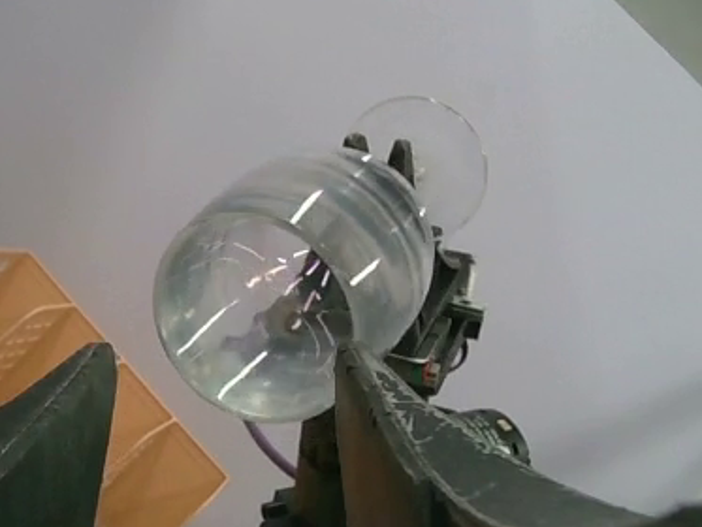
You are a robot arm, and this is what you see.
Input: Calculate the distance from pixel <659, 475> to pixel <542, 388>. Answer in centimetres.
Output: 16.2 cm.
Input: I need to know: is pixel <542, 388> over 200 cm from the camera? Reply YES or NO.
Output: NO.
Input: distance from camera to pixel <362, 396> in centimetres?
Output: 11.4 cm.
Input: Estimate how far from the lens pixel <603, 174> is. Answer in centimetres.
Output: 84.8 cm.
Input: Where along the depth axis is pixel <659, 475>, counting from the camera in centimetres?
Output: 87.2 cm.
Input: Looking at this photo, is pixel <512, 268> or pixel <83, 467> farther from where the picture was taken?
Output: Pixel <512, 268>.
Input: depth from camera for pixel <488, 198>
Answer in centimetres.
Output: 84.7 cm.
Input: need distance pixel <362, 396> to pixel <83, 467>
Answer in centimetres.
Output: 4.6 cm.
